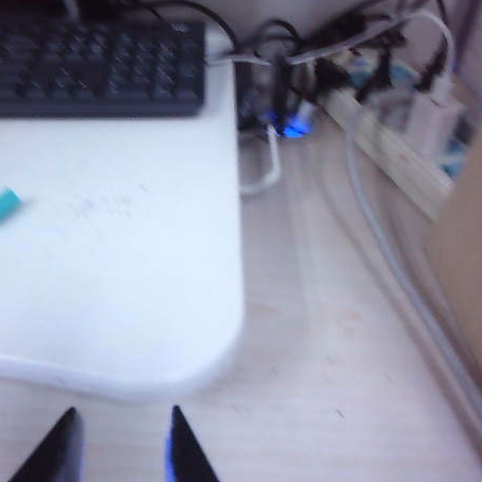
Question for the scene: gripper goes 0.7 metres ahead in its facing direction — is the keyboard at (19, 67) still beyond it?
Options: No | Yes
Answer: No
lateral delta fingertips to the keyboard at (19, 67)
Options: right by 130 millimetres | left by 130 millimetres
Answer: left by 130 millimetres
